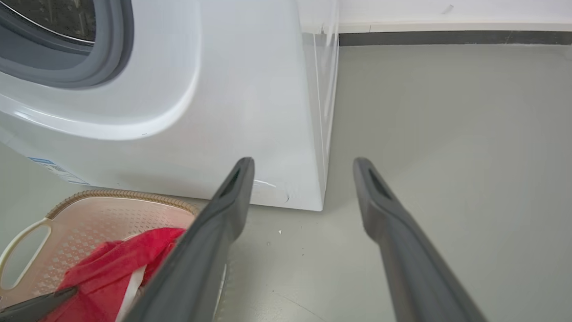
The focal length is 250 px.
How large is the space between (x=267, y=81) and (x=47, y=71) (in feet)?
0.971

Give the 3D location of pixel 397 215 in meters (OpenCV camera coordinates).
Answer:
(0.036, 0.018, 0.080)

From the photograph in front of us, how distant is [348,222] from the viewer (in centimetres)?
47.9

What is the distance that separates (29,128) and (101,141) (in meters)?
0.131

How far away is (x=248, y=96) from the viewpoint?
0.819 ft

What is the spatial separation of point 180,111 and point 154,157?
148 mm

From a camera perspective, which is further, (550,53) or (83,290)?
(550,53)

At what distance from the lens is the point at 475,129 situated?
538 millimetres

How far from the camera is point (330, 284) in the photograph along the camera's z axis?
42.7 centimetres

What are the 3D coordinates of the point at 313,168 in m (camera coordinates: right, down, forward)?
(0.038, 0.009, 0.347)

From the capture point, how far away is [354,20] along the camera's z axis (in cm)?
72.6

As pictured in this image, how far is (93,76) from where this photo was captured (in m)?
0.295

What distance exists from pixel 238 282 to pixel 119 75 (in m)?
0.372

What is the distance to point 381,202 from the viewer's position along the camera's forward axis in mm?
86

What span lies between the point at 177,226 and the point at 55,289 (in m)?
0.215

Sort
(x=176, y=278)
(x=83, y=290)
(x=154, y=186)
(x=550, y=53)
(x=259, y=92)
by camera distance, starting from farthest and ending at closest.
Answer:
(x=550, y=53), (x=154, y=186), (x=83, y=290), (x=259, y=92), (x=176, y=278)

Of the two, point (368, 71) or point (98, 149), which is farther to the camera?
point (368, 71)

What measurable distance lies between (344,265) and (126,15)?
454 mm

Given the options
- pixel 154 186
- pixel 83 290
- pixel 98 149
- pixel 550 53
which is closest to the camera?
pixel 83 290

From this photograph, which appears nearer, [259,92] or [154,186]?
[259,92]

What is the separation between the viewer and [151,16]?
21.8 cm

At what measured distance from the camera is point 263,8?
0.173m

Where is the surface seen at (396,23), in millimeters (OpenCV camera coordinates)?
(322, -404, 697)
